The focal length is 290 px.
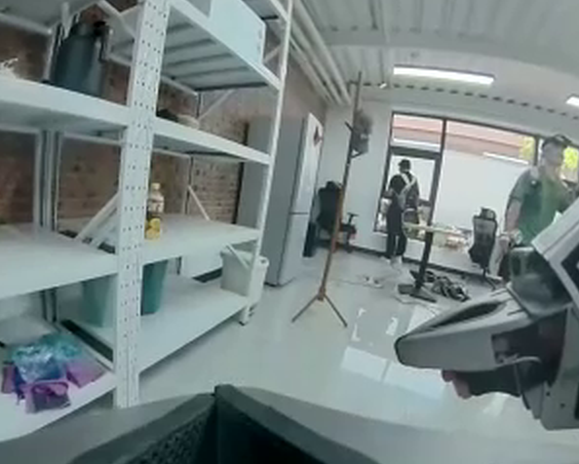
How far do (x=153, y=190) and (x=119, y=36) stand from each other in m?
0.74

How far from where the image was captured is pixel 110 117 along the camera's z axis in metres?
0.64

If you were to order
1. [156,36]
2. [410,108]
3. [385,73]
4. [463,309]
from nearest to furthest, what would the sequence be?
[463,309]
[156,36]
[385,73]
[410,108]

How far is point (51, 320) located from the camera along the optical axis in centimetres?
102.3

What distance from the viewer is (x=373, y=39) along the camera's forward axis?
10.705 feet

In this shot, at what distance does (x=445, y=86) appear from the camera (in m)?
4.67

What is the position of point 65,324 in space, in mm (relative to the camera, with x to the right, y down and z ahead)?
(-1012, 430, 1059)

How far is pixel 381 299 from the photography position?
2.91 m

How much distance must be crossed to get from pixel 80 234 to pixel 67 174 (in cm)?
51.8

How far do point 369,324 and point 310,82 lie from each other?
358.0 centimetres

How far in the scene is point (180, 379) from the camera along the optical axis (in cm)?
113.3

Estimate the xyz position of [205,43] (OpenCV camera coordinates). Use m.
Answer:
(-0.313, -0.800, 1.101)

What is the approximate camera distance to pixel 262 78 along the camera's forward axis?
4.692 ft

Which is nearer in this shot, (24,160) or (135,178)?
(135,178)

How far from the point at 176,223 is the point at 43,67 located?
97.3cm

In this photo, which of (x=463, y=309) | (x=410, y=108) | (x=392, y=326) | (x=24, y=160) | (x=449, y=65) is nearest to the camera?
(x=463, y=309)

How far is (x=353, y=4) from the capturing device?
9.134 feet

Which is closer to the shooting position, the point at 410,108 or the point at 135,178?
the point at 135,178

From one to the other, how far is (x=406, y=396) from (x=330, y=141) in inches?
183.15

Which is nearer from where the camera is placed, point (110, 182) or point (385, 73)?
point (110, 182)

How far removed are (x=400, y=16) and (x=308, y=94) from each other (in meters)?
1.74

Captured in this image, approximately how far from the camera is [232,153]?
49.13 inches

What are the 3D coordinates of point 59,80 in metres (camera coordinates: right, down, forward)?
(-0.544, -0.396, 0.548)
